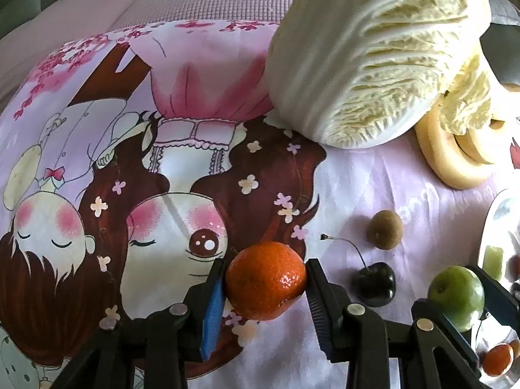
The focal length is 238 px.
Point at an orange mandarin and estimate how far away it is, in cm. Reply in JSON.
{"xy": [267, 280], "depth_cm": 9.8}
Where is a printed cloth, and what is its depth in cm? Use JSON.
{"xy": [343, 187], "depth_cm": 16.7}
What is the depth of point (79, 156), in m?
0.147
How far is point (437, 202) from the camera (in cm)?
17.0
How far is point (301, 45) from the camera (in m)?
0.102
